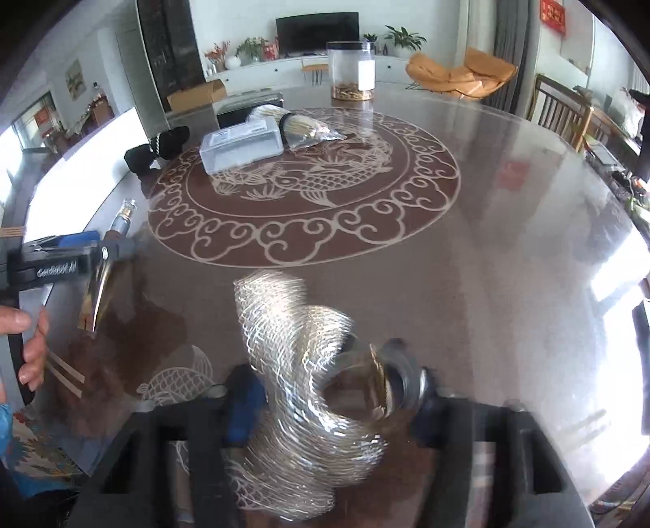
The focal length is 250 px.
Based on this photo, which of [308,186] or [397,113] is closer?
[308,186]

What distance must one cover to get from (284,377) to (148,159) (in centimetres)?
35.9

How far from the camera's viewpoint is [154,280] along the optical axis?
164 millimetres

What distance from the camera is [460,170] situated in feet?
0.731

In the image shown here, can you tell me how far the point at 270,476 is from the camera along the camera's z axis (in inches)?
3.59

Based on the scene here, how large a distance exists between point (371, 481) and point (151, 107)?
4.306 metres

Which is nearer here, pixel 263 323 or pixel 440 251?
pixel 263 323

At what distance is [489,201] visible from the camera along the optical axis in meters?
0.194

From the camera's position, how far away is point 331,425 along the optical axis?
0.099 m

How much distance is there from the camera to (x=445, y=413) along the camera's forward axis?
0.072m

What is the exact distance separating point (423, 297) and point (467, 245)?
0.204ft

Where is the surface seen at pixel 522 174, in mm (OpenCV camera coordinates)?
(248, -135, 228)

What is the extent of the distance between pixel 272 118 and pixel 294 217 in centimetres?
15.8

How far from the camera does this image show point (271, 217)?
0.190 m

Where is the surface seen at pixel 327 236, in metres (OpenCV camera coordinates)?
(-0.001, -0.030, 0.175)

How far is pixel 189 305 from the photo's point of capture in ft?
0.491
